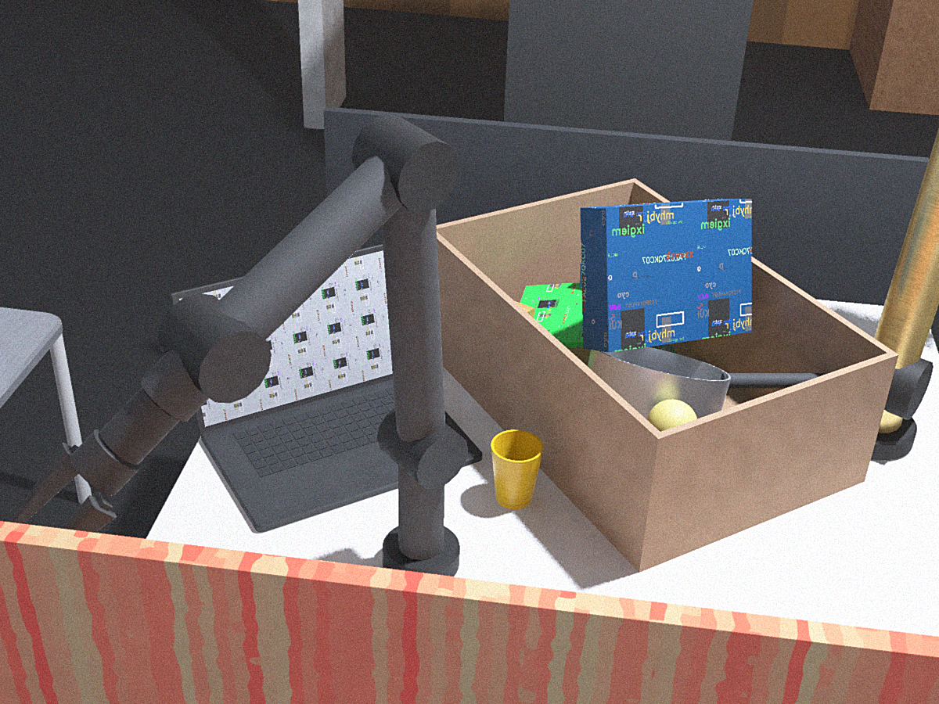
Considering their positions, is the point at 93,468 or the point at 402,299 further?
the point at 402,299

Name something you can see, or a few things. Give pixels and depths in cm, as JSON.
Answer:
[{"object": "box", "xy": [665, 272], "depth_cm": 172.0}]

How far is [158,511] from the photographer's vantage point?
264.4 cm

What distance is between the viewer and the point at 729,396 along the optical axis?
76.18 inches

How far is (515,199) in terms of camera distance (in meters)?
2.454

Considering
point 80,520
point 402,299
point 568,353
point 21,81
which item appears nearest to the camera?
point 80,520

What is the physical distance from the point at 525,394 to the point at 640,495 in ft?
0.900

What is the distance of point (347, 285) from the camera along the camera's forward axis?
186.2 cm

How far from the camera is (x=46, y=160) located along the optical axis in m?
4.063

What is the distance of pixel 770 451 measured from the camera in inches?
63.61

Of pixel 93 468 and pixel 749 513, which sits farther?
pixel 749 513

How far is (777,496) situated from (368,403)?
61.7cm

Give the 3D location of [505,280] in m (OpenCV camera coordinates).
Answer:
(0.060, -0.118, 2.038)

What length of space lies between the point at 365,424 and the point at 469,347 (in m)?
0.199

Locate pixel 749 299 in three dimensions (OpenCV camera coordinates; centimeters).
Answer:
(41.3, -7.7, 182.0)

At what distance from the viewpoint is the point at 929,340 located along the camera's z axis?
2.095m

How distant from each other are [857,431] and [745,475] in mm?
198

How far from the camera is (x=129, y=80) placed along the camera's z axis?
4.667 m
